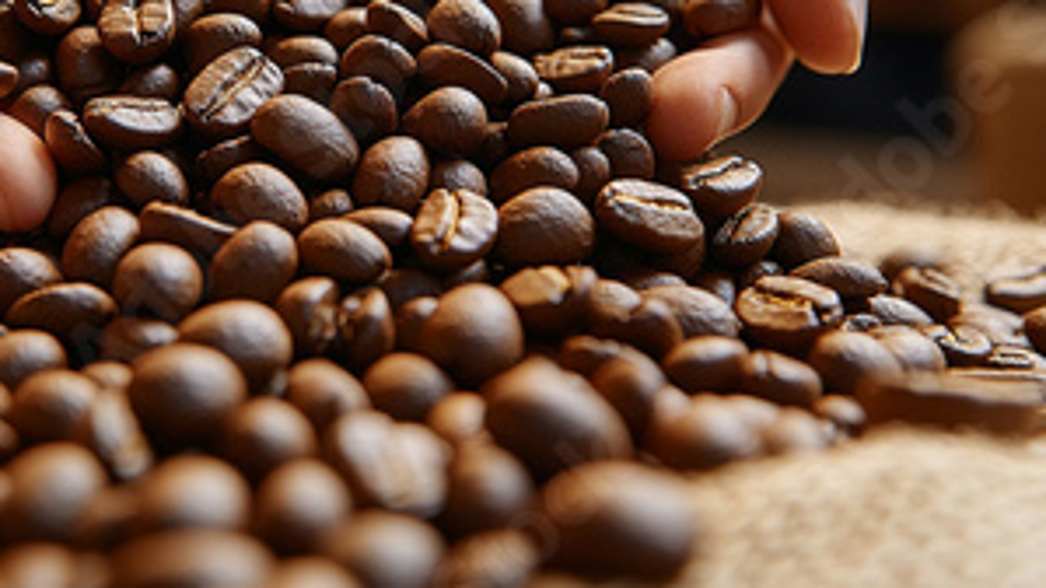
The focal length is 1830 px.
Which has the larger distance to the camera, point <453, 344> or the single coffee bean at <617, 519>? Point <453, 344>
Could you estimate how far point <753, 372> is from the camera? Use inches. Approx. 6.4 inches
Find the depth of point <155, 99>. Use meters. Approx. 0.191 meters
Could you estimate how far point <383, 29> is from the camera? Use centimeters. Approx. 19.6 centimeters
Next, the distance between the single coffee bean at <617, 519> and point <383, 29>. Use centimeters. Approx. 7.4 centimeters
